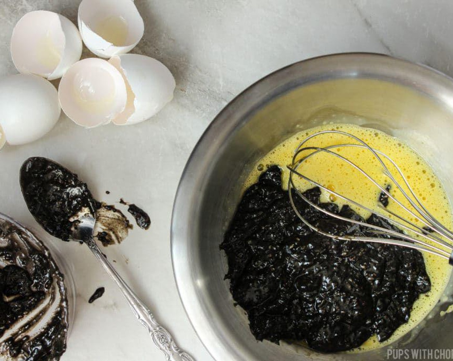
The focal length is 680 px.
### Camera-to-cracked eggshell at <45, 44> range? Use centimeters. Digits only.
42.1

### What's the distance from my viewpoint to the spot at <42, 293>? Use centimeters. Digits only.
42.2

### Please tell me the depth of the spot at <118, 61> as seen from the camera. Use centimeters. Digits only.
41.2

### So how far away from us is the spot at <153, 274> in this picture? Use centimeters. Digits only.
43.8

